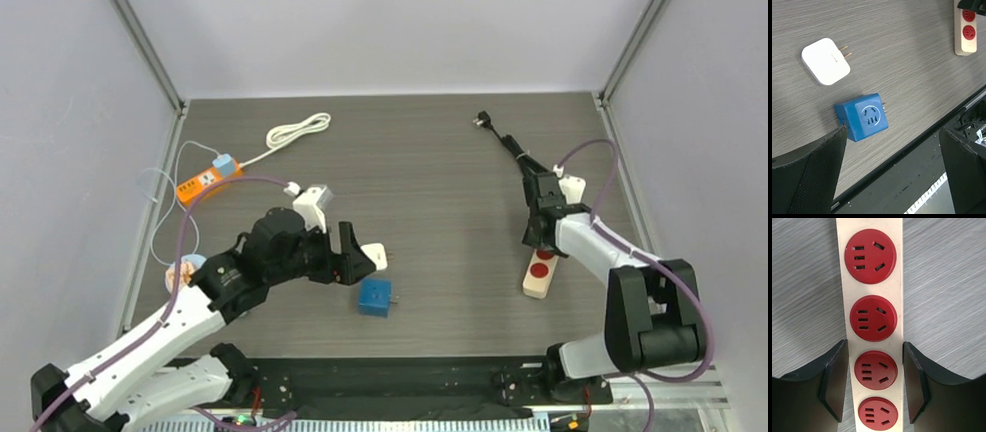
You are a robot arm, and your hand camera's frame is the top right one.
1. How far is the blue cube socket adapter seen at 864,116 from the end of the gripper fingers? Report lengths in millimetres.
119 mm
